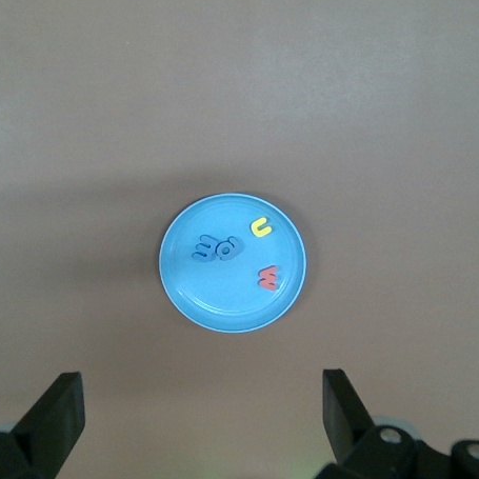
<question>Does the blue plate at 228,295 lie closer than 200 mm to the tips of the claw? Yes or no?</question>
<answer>No</answer>
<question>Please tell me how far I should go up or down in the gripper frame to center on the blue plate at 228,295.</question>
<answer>Down: 85 mm</answer>
